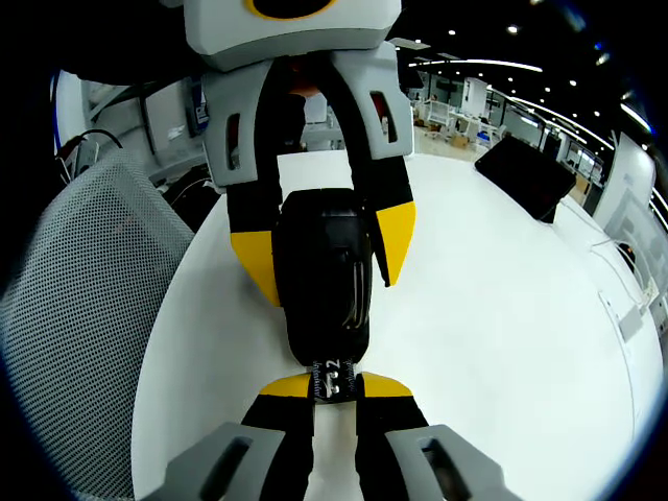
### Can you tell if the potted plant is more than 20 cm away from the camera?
This image doesn't seem to have a potted plant in it.

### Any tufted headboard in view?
no

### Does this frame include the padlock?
no

